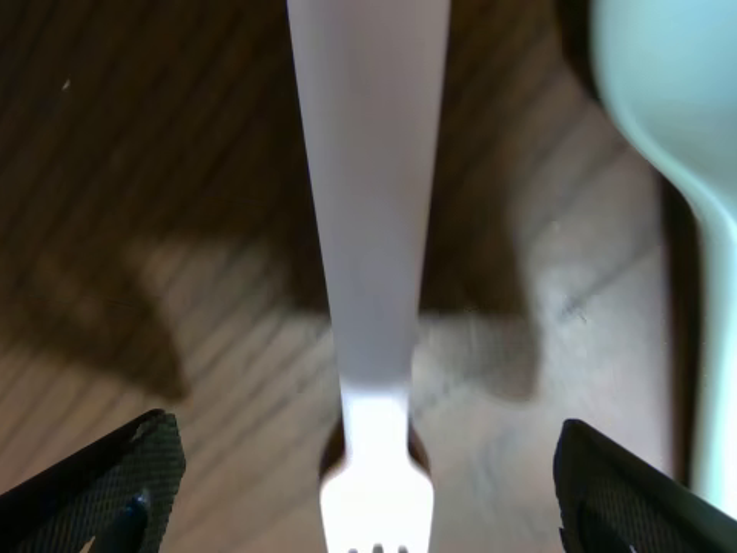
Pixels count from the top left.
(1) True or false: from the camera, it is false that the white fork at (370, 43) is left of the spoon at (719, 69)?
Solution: False
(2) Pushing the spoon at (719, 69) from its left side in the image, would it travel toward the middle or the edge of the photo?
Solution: The edge
